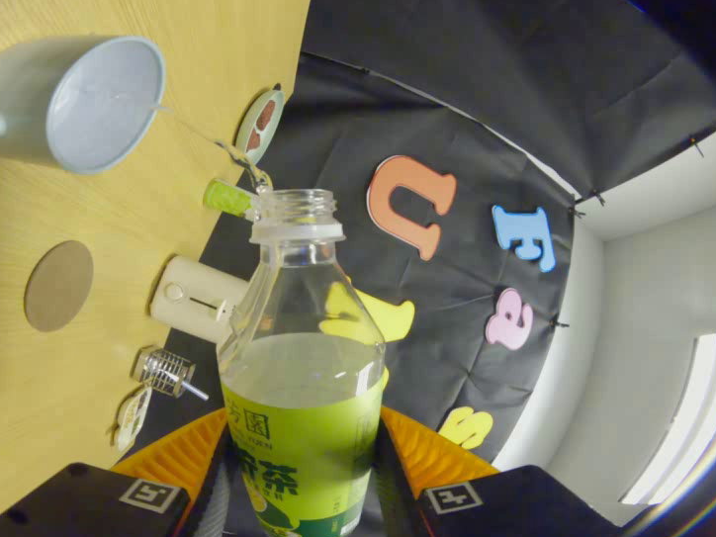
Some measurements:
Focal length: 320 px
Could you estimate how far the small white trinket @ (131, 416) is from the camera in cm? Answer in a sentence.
The small white trinket @ (131, 416) is at a depth of 54.5 centimeters.
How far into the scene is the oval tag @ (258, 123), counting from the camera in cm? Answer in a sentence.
From the viewpoint of this photo, the oval tag @ (258, 123) is 65.3 centimeters away.
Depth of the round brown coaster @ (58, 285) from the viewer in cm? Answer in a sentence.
The distance from the camera to the round brown coaster @ (58, 285) is 24.2 centimeters.
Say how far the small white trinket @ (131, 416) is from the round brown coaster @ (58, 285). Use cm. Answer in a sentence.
As the crow flies, the small white trinket @ (131, 416) to the round brown coaster @ (58, 285) is 54.2 centimeters.
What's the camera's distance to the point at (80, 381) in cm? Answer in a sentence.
By my estimate, the point at (80, 381) is 33.4 centimeters from the camera.
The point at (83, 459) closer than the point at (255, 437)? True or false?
False.
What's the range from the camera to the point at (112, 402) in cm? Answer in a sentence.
From the viewpoint of this photo, the point at (112, 402) is 48.9 centimeters away.
